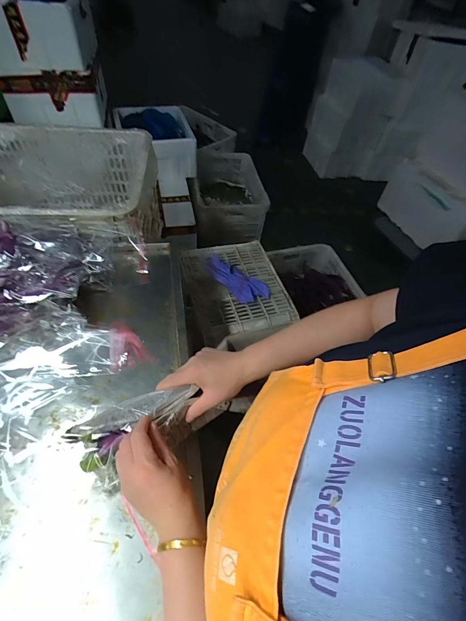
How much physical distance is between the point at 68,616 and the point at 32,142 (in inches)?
52.79

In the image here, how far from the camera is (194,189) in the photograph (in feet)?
8.163

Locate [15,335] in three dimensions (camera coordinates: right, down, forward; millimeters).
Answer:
(-440, 50, 633)

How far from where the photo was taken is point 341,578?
0.538 ft

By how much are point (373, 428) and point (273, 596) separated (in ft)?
0.368

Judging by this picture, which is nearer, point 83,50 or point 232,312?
point 232,312

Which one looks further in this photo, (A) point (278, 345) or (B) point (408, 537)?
(A) point (278, 345)

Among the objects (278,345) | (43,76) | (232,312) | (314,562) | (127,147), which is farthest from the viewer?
(43,76)

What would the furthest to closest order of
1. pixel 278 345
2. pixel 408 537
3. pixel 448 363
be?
pixel 278 345, pixel 448 363, pixel 408 537

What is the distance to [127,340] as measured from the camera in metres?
0.641

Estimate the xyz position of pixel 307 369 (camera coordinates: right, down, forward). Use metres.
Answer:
(0.066, 0.052, 0.276)

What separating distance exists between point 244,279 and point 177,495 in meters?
0.829

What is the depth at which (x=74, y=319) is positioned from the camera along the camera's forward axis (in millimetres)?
639

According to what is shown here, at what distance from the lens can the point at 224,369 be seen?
46.5cm

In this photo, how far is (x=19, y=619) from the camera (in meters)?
0.401

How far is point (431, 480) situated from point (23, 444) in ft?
1.947

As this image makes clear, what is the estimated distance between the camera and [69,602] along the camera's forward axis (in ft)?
1.351

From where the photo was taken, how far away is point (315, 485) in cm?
20.3

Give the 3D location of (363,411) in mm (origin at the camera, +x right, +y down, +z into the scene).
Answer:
(90, 69, 215)

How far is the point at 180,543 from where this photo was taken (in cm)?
33.2

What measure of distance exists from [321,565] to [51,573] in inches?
17.70

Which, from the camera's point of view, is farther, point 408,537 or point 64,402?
point 64,402

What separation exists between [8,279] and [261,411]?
518 mm
